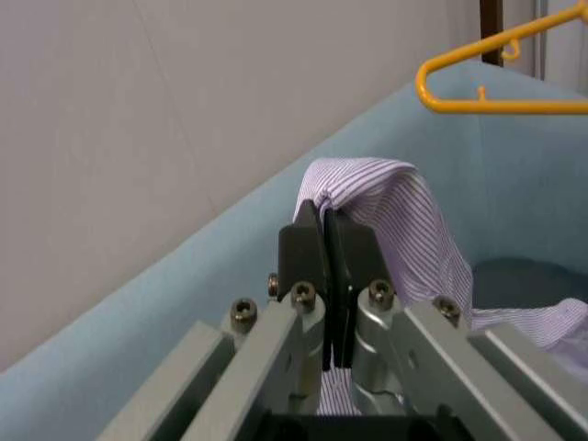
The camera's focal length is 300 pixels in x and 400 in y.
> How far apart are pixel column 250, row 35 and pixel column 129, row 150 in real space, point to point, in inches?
10.2 in
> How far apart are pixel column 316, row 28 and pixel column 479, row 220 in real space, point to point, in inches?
19.9 in
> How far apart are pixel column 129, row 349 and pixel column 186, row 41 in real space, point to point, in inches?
15.1 in
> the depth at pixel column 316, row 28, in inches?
23.8 in
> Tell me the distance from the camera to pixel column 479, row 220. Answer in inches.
27.9 in
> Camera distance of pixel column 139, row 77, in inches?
18.5 in
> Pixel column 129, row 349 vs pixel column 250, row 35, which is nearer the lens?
pixel column 129, row 349
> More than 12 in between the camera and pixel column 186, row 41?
yes
